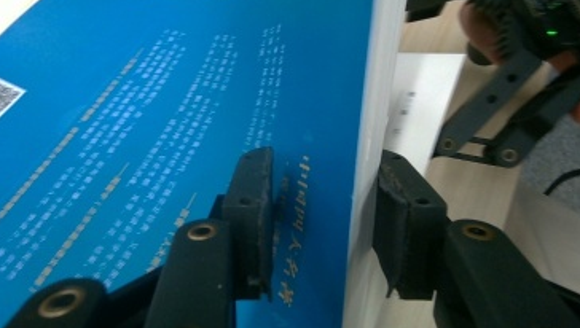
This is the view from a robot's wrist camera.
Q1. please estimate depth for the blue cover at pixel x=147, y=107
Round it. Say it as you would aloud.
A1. twenty-two centimetres

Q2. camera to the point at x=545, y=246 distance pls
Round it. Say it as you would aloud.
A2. twenty-seven centimetres

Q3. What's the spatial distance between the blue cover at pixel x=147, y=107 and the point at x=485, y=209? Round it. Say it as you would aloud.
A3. twenty-two centimetres

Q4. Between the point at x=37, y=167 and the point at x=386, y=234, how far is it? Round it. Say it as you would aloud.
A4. twenty-one centimetres

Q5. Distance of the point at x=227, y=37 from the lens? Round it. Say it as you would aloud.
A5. twenty-four centimetres

